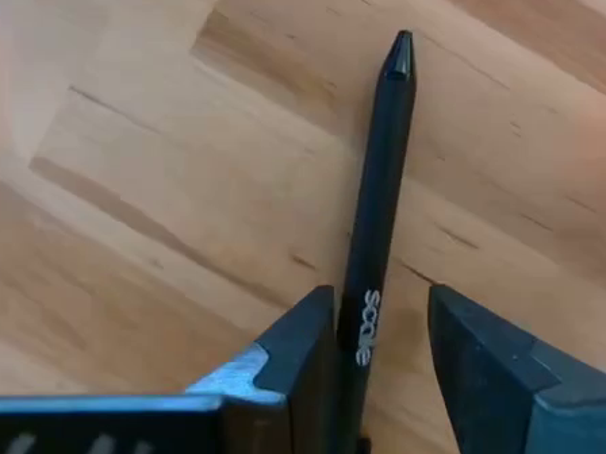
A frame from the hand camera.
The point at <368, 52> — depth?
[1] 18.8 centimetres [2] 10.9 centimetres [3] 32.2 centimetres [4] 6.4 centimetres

2

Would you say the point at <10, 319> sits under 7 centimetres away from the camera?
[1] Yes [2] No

2

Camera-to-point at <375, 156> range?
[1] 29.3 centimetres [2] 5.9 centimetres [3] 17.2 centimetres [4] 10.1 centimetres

4

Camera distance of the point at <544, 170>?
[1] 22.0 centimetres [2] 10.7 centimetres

2

